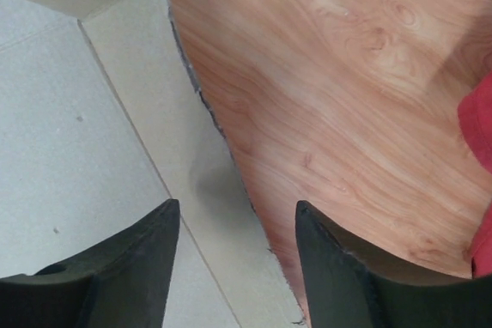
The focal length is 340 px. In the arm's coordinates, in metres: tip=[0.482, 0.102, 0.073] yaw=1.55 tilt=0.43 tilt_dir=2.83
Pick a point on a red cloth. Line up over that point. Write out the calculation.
Red cloth: pixel (487, 112)
Going straight down, the gripper lands at: (224, 199)
Gap right in the picture ≈ 0.127 m
Gap up in the picture ≈ 0.035 m
Picture right, in the arm's axes = (cos(yaw), sin(yaw)) = (cos(1.55), sin(1.55)) = (0.021, 1.000)
Picture up, in the arm's axes = (-sin(yaw), cos(yaw)) = (-1.000, 0.021)
Move = gap right * picture right + gap up * picture up = 0.127 * (0.021, 1.000) + 0.035 * (-1.000, 0.021) = (-0.032, 0.128) m
Target = tip + move = (0.482, 0.102) + (-0.032, 0.128) = (0.450, 0.230) m
Length of the move = sqrt((-0.032)^2 + 0.128^2) = 0.132 m
Lined up already (within 0.02 m)? 0.132 >= 0.02, so no
